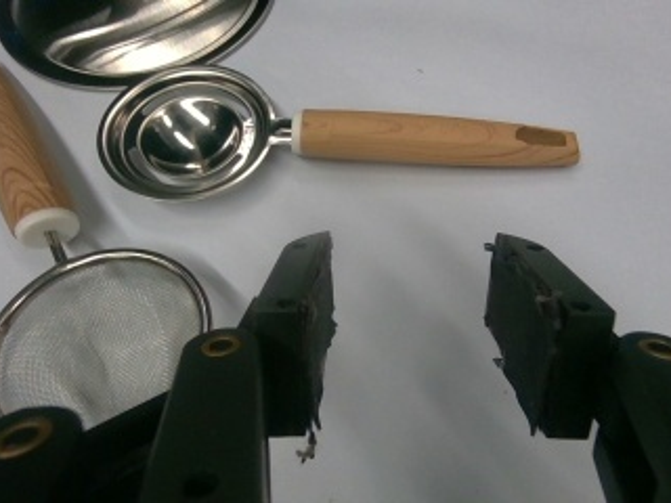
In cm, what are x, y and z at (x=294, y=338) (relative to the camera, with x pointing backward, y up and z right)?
(-7.5, -1.4, -0.6)

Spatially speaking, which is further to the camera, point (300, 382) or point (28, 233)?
point (28, 233)

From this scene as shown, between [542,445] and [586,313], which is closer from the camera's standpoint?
[586,313]

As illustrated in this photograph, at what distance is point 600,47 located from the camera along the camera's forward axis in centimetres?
22.4

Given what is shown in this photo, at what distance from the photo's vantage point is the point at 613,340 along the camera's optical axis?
0.225ft

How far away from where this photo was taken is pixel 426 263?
182 millimetres

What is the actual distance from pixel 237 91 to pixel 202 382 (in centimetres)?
17.3

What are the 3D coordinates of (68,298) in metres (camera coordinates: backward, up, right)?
(-0.169, -0.017, -0.095)

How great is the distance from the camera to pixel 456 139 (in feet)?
0.610

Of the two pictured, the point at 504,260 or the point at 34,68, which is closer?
the point at 504,260

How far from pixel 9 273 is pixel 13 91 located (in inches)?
3.51

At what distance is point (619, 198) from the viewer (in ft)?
0.620

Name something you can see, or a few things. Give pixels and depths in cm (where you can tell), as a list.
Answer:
- mesh strainer (89, 336)
- small wooden-handled scoop (175, 130): 19.9 cm

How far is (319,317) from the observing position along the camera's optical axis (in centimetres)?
8.6

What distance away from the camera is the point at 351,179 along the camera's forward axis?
199mm

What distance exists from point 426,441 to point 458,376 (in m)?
0.025

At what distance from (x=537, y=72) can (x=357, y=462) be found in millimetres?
197

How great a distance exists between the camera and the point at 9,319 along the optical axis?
15.3 centimetres
